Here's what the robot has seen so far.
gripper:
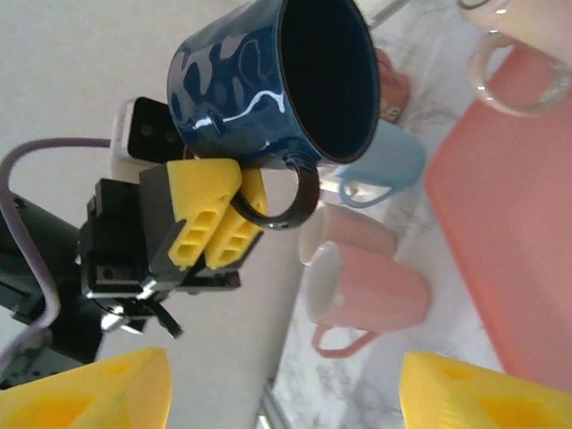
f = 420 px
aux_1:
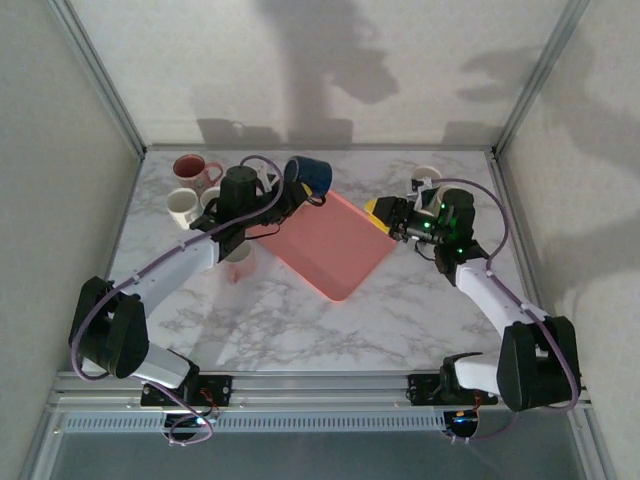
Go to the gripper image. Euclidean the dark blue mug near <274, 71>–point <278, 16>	22 mm
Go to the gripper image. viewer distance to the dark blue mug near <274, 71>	169 mm
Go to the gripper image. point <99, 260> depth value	234 mm
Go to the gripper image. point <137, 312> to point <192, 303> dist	529 mm
